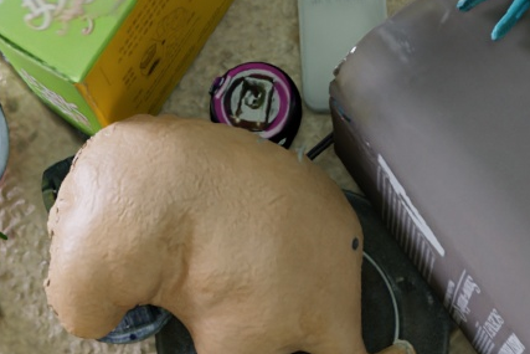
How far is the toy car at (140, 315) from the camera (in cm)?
68.3
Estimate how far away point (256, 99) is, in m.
0.671
